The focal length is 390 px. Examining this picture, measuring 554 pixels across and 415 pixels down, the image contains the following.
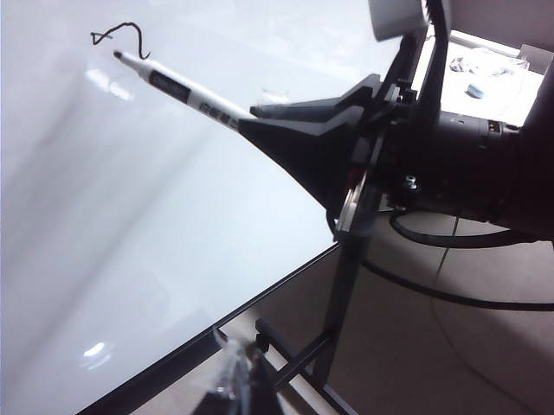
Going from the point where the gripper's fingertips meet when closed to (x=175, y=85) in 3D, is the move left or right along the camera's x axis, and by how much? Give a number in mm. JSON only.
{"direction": "left", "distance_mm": 60}

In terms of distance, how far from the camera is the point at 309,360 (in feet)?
3.11

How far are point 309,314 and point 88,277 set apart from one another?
1.18 meters

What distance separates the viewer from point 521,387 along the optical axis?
1.27m

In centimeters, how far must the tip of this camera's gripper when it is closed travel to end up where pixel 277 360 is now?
128.2

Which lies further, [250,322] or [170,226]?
[250,322]

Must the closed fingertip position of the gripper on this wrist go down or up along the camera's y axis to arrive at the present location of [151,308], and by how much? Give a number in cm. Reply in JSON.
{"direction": "down", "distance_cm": 7.7}

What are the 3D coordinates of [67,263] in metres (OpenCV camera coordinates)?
(-0.190, 0.048, 0.346)

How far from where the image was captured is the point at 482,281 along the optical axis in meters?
1.63

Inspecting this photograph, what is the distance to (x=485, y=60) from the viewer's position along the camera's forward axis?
1395mm

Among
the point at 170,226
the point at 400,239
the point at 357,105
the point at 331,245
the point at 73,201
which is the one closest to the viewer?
the point at 357,105

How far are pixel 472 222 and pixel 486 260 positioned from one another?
1710mm

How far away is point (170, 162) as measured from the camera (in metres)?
0.37

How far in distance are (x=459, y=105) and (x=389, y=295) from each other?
772mm

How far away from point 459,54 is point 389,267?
2.834ft

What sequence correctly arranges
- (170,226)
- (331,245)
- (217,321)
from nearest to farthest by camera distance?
(170,226) < (217,321) < (331,245)

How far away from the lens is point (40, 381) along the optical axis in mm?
393

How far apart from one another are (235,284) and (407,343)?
1.04 metres

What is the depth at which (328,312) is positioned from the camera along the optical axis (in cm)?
96.4

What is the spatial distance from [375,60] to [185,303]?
0.40 meters

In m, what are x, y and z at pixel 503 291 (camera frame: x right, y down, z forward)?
(0.878, 0.335, 1.585)

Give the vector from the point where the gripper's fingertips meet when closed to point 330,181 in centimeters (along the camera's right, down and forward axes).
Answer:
(3.6, -5.3, 13.1)

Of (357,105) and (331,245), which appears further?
(331,245)

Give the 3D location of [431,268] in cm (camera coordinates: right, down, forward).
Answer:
(62.4, 25.5, 167.3)

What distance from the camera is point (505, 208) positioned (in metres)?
0.20

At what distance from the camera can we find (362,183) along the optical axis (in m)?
0.20
